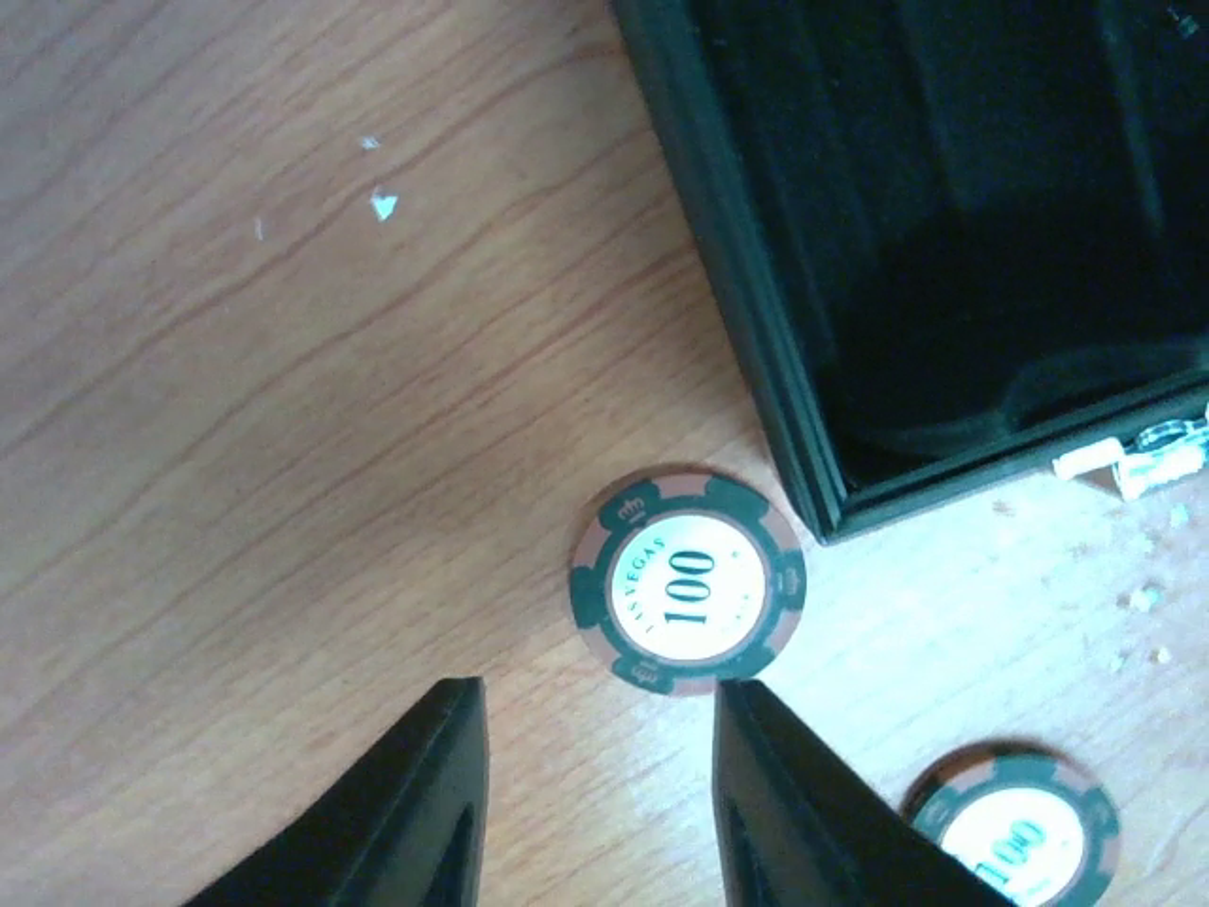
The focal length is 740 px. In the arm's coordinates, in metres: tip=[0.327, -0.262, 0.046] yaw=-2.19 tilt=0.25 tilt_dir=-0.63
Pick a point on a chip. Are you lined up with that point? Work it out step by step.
Chip: pixel (686, 562)
Spot straight below the gripper: (602, 623)
Error right in the picture ≈ 0.015 m
Error up in the picture ≈ 0.010 m
Picture right, in the arm's axes = (cos(yaw), sin(yaw)) = (cos(-2.19), sin(-2.19)) = (-0.580, -0.814)
Picture up, in the arm's axes = (-sin(yaw), cos(yaw)) = (0.814, -0.580)
Move = error right × picture right + error up × picture up = 0.015 × (-0.580, -0.814) + 0.010 × (0.814, -0.580) = (-0.001, -0.018) m
Target = tip + move = (0.327, -0.262) + (-0.001, -0.018) = (0.326, -0.280) m
Distance to move = √((-0.001)² + (-0.018)²) = 0.018 m
Lined up (within 0.02 m)? 0.018 < 0.02, so yes
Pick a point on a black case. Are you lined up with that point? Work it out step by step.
Black case: pixel (947, 199)
Spot straight below the gripper: (602, 623)
Error right in the picture ≈ 0.049 m
Error up in the picture ≈ 0.068 m
Picture right, in the arm's axes = (cos(yaw), sin(yaw)) = (cos(-2.19), sin(-2.19)) = (-0.580, -0.814)
Picture up, in the arm's axes = (-sin(yaw), cos(yaw)) = (0.814, -0.580)
Move = error right × picture right + error up × picture up = 0.049 × (-0.580, -0.814) + 0.068 × (0.814, -0.580) = (0.027, -0.079) m
Target = tip + move = (0.327, -0.262) + (0.027, -0.079) = (0.354, -0.341) m
Distance to move = √(0.027² + (-0.079)²) = 0.083 m
Lined up (within 0.02 m)? 0.083 ≥ 0.02, so no
